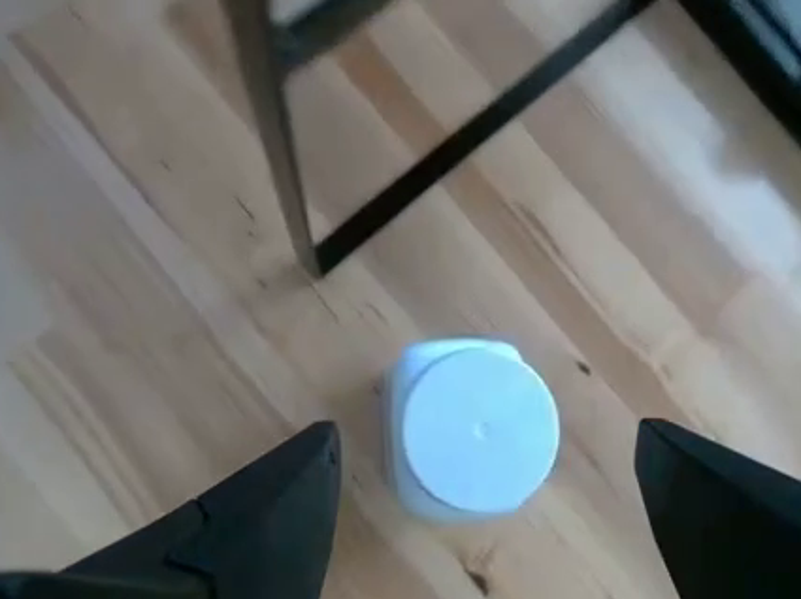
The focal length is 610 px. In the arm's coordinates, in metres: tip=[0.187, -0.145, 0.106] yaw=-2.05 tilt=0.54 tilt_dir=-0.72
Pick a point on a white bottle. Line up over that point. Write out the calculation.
White bottle: at (472, 411)
Where the gripper would land: (467, 443)
Error right in the image ~ 0.002 m
Error up in the image ~ 0.008 m
Image right, in the arm's axes = (cos(yaw), sin(yaw)) = (cos(-2.05), sin(-2.05)) = (-0.461, -0.887)
Image up, in the arm's axes = (-sin(yaw), cos(yaw)) = (0.887, -0.461)
Move = error right * image right + error up * image up = 0.002 * (-0.461, -0.887) + 0.008 * (0.887, -0.461) = (0.006, -0.005) m
Goal = tip + move = (0.187, -0.145) + (0.006, -0.005) = (0.193, -0.150) m
Distance to move = sqrt(0.006**2 + (-0.005)**2) = 0.008 m
Lined up already (within 0.02 m)? 0.008 < 0.02, so yes
